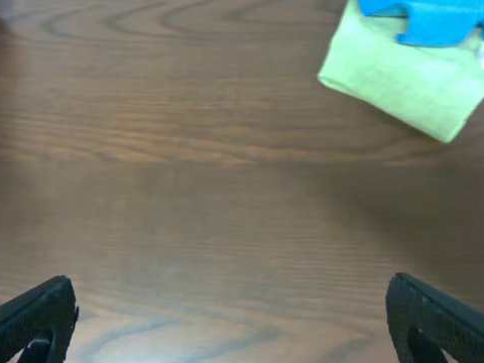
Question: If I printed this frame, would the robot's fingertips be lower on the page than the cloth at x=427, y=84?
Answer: Yes.

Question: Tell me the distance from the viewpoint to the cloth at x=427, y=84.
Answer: 38.1 cm.

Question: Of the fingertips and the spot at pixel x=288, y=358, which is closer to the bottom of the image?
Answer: The spot at pixel x=288, y=358.

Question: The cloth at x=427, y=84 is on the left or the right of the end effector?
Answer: Right.

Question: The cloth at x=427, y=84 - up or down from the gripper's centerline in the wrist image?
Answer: Up.

